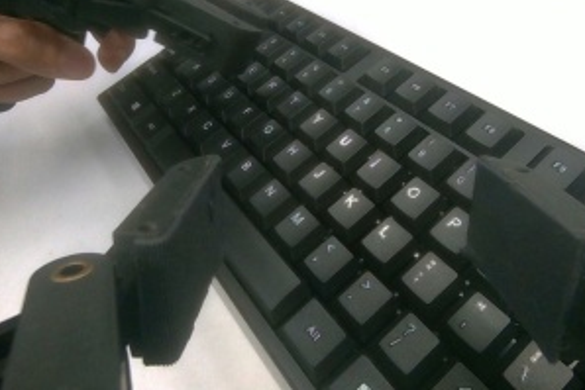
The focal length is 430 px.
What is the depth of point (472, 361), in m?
0.122
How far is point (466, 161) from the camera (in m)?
0.160
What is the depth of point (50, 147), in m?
0.264
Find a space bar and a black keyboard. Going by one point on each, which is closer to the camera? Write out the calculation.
Space bar: at (275, 287), depth ≈ 15.0 cm
Black keyboard: at (350, 140), depth ≈ 17.9 cm
Compare the depths: 15.0 < 17.9
Answer: space bar
